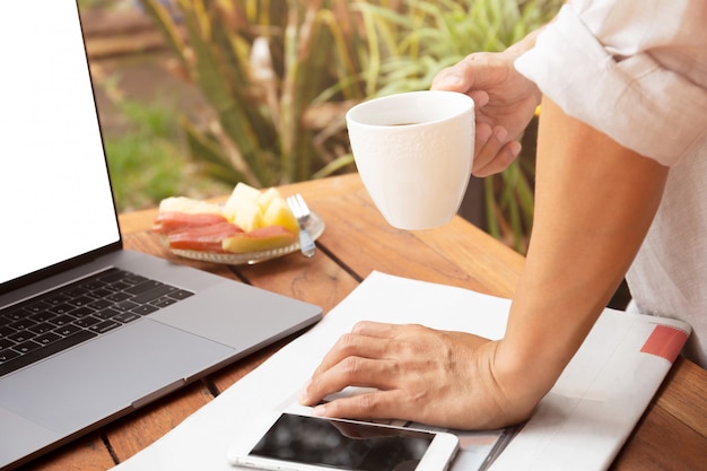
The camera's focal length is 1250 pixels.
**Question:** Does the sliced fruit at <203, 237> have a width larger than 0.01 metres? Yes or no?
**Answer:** yes

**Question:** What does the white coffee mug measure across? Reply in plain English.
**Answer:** Looks like 0.10 metres.

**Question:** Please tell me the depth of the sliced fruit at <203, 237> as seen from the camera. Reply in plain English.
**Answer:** It's 1.30 metres away.

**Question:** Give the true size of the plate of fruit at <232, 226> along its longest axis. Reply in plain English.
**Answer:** I'd put the plate of fruit at <232, 226> at 0.18 metres.

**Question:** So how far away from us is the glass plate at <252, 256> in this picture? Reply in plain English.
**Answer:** I'd say 1.29 metres.

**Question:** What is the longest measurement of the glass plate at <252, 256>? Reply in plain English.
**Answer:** About 0.16 metres, I think.

